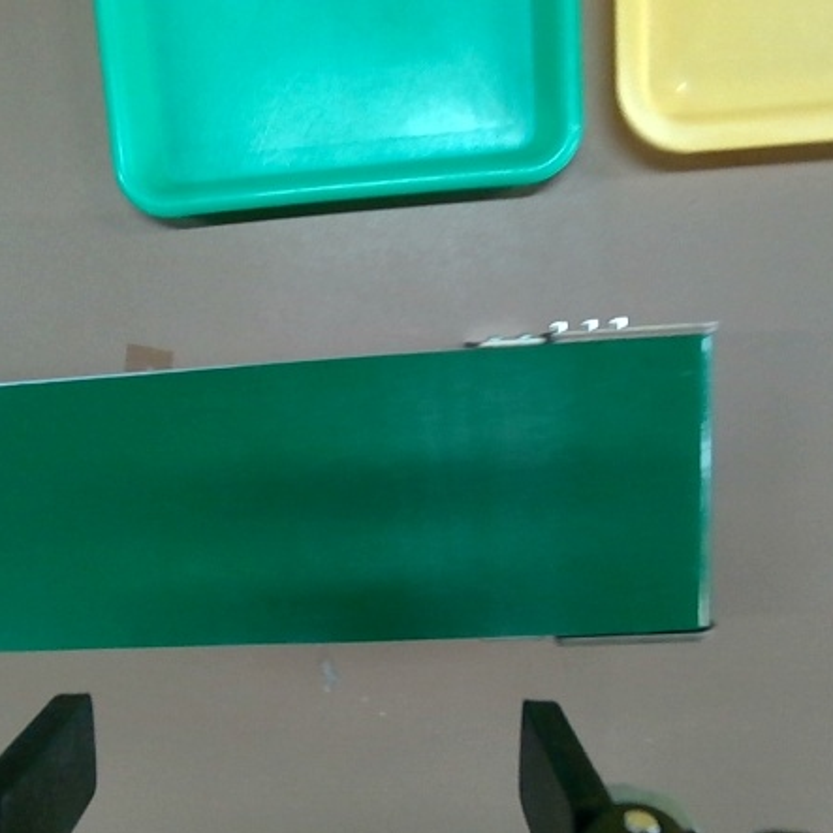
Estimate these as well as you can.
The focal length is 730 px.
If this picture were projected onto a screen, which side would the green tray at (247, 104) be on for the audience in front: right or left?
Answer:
left
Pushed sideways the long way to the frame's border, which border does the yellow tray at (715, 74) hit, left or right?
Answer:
left
